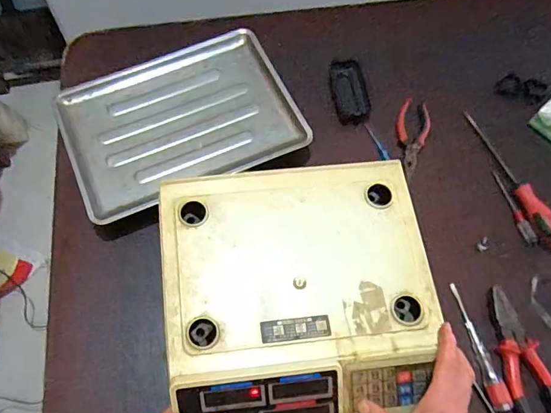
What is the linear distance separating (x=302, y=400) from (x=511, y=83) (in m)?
0.612

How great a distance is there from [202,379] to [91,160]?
1.206ft

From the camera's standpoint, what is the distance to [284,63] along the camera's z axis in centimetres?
85.2

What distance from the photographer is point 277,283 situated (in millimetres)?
532

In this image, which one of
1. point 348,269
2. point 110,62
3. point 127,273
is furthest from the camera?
point 110,62

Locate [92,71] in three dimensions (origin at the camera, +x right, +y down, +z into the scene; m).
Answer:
(-0.343, -0.250, 0.839)

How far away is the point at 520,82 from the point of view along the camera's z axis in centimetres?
76.5

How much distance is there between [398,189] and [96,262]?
0.427 m

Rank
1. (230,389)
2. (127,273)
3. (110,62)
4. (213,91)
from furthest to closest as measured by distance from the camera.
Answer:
(110,62) > (213,91) > (127,273) > (230,389)

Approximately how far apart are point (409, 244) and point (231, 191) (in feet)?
0.762

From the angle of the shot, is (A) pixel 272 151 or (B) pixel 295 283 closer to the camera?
(B) pixel 295 283

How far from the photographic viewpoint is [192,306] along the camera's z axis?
51.3cm

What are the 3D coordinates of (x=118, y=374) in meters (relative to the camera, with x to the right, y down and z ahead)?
(-0.203, 0.218, 0.555)

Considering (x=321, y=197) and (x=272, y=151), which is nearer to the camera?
(x=321, y=197)

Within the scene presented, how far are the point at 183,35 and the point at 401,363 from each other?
2.331 feet

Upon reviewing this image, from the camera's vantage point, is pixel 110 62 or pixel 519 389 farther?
pixel 110 62

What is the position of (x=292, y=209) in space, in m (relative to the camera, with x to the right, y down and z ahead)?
(0.020, 0.005, 0.571)

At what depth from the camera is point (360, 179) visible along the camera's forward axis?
23.74 inches

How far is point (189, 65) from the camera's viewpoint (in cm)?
76.0

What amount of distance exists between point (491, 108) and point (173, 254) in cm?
59.5

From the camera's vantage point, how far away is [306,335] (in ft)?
1.675

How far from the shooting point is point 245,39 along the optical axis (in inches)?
30.11

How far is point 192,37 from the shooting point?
88.9 centimetres
